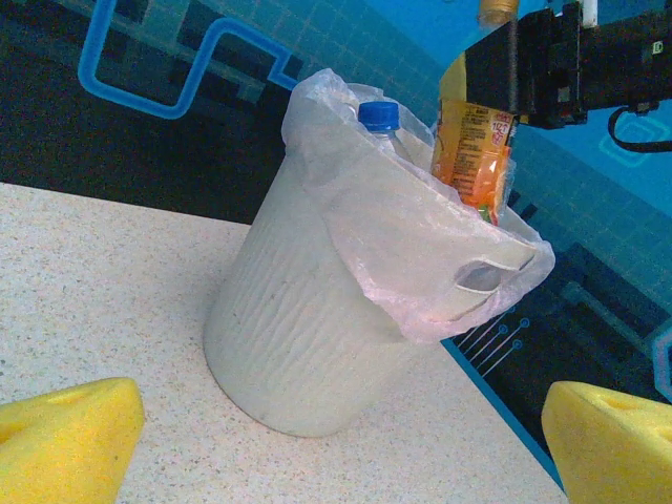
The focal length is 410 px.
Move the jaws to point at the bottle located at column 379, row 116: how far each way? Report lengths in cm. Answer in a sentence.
The gripper is lined up with the bottle located at column 379, row 116 once it moves 2.6 centimeters to the right and 2.6 centimeters up.
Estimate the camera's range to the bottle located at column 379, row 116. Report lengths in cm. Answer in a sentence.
The z-distance from the camera to the bottle located at column 379, row 116 is 29.7 centimeters.
